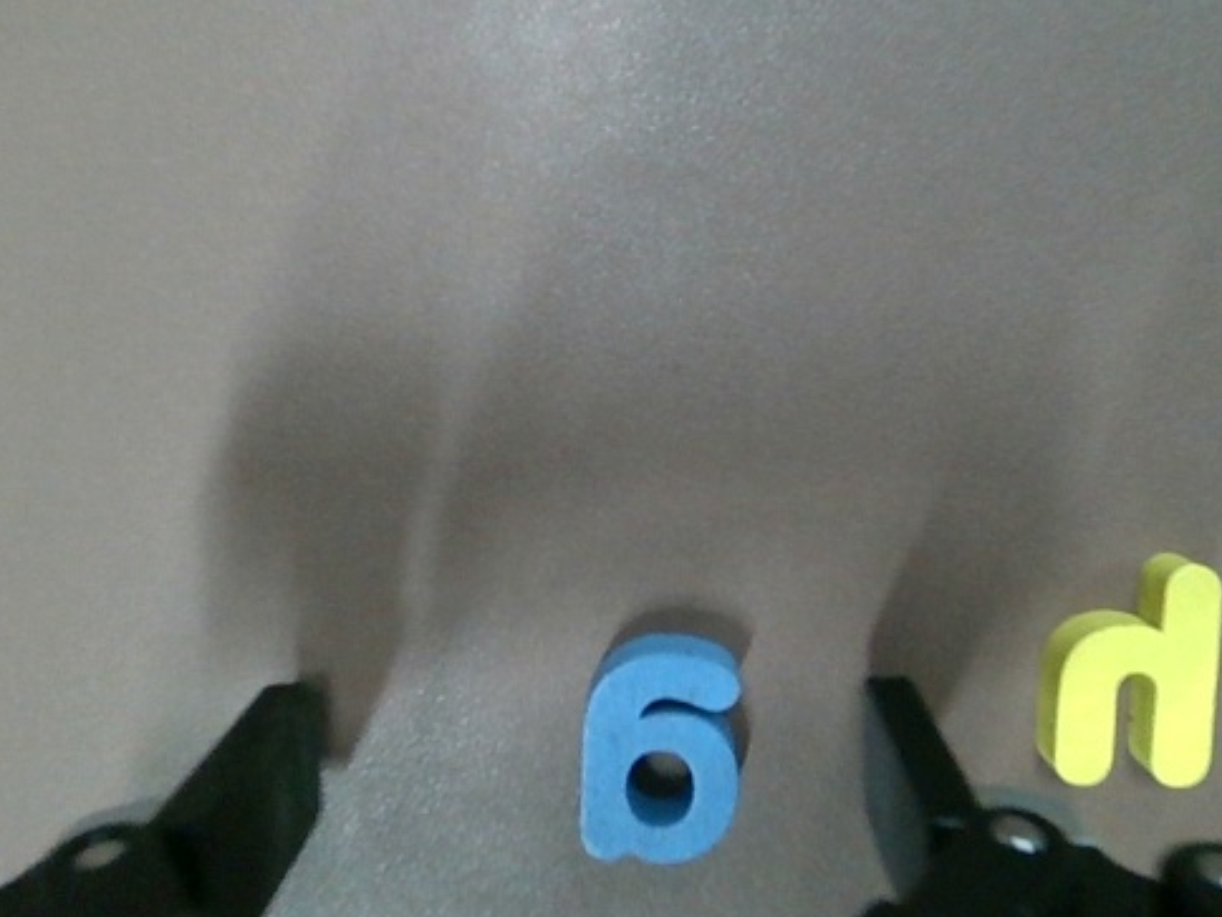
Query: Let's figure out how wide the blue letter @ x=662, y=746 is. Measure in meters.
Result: Around 0.022 m, I'd say.
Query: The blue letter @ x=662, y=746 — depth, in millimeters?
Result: I'd say 142 mm.
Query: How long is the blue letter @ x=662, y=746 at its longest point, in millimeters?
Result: Maybe 34 mm.
